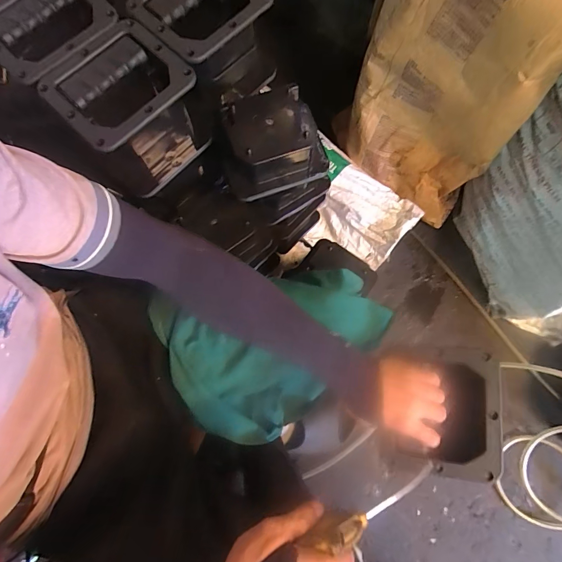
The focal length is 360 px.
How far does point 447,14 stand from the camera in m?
0.591

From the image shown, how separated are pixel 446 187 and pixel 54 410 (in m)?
0.857

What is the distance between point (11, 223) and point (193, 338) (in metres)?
0.235

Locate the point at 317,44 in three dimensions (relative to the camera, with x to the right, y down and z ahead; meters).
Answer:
(0.109, -0.698, 1.053)

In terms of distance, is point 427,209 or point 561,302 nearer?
point 561,302

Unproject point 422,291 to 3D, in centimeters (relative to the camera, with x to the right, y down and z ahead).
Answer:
(36.4, 2.8, 91.8)

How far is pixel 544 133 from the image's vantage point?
25.94 inches

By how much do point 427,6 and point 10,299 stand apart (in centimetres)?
74.9

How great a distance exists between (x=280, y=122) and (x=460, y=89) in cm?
37.1

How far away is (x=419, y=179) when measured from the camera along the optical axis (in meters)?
0.862

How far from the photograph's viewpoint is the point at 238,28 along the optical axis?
0.454m

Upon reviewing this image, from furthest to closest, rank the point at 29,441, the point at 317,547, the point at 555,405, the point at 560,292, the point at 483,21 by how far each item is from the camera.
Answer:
1. the point at 555,405
2. the point at 560,292
3. the point at 483,21
4. the point at 29,441
5. the point at 317,547

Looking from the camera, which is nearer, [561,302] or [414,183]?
[561,302]

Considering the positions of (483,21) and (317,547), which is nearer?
(317,547)

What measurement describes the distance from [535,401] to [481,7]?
0.780 m

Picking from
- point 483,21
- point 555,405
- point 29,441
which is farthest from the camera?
point 555,405

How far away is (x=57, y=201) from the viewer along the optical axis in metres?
0.285

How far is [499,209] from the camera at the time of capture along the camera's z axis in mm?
808

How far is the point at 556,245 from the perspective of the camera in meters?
0.681

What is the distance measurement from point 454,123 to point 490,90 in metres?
0.117

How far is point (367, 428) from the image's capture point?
797mm

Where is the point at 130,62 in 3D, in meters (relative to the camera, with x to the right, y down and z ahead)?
(-0.186, -0.271, 0.442)

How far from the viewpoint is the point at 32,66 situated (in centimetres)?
44.2
